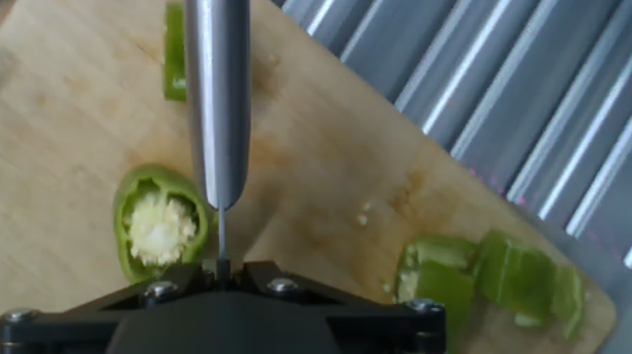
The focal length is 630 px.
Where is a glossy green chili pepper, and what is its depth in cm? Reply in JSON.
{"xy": [172, 68], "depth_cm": 28.9}
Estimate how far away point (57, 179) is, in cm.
29.1
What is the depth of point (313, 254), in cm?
30.2
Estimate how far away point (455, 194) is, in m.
0.313
